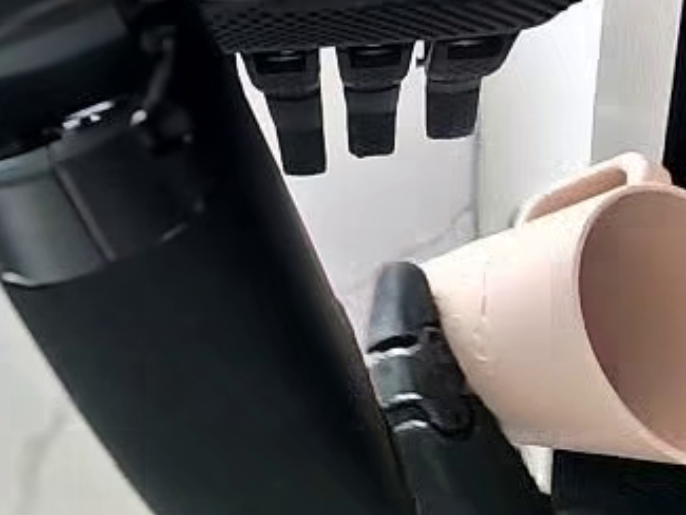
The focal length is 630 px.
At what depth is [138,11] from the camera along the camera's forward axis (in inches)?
2.47

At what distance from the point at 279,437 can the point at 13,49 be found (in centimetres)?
5.8

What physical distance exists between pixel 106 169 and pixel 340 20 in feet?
0.118

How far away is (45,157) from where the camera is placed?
6.5 cm

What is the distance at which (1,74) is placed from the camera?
6.4 centimetres

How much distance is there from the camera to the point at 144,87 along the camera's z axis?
67 millimetres

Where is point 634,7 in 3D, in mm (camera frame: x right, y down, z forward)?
(155, -135, 351)

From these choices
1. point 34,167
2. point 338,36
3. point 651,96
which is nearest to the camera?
point 34,167

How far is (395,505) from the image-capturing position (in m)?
0.105

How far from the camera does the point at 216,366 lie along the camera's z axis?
3.12 inches

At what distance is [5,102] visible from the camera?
6.5 cm

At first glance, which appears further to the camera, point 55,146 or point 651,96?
point 651,96

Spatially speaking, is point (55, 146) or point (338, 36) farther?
point (338, 36)

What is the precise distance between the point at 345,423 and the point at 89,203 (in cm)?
4.7

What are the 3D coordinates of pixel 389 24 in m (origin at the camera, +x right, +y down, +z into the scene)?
(0.006, -0.031, 0.083)

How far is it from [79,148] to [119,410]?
3.4 centimetres

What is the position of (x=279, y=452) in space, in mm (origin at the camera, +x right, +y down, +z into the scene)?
(-9, 27, 88)

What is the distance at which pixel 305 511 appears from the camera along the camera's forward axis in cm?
9.4

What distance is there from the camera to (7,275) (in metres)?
0.071

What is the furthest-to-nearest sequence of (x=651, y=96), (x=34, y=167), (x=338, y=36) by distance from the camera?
(x=651, y=96) → (x=338, y=36) → (x=34, y=167)

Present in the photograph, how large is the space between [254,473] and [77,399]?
0.026 metres
